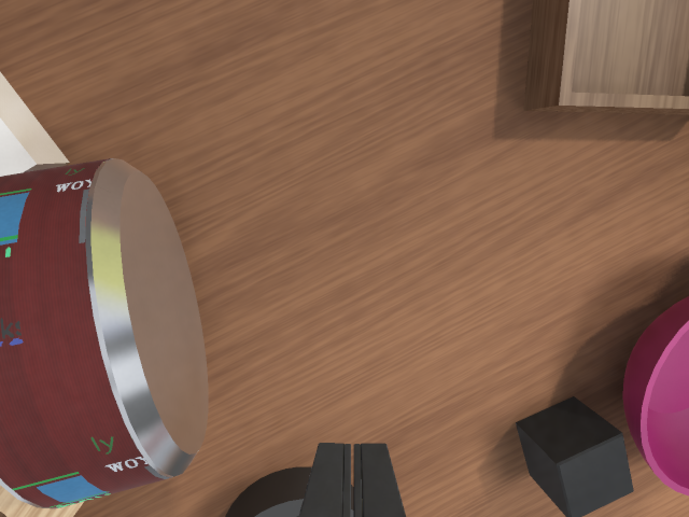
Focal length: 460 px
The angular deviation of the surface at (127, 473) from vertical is 56°.
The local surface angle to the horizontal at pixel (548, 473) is 90°.
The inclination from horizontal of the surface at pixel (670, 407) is 1°.
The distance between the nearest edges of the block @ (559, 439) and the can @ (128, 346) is 0.138 m.
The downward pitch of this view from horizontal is 73°.
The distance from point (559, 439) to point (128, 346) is 0.180 m.
